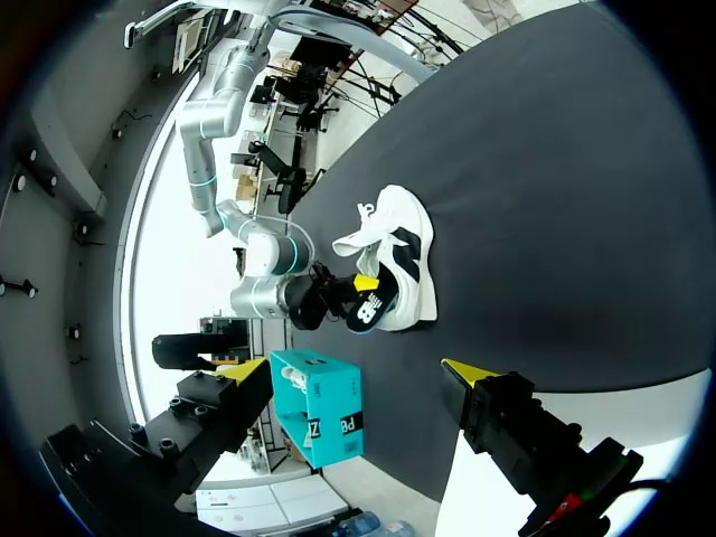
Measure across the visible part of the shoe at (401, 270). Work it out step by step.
Actual size ≈ 25.4 cm
Edges: (365, 204), (429, 320)
Size in pixels = √((429 - 365)² + (320 - 204)²) = 132 px
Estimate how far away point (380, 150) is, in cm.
56.8
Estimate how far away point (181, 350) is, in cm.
168.3
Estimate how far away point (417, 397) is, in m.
0.418
